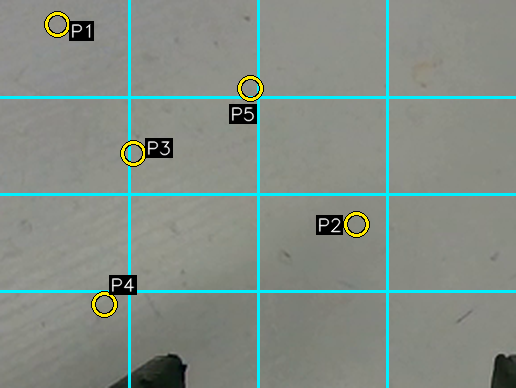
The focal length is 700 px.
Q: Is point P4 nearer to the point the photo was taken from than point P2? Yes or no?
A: yes
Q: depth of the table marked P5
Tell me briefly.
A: 0.270 m.
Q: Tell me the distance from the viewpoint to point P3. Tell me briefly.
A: Close to 0.246 m.
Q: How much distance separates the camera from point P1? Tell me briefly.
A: Somewhere near 0.250 m.
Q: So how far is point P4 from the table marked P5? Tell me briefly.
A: Around 0.096 m.
